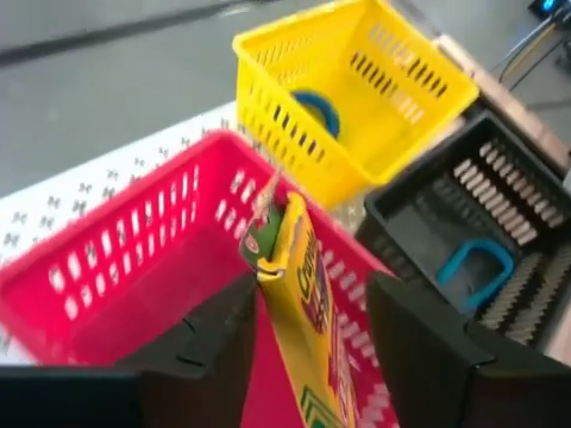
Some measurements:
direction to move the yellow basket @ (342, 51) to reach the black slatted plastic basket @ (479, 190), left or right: right
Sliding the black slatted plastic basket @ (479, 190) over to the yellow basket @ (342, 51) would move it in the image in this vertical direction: up.
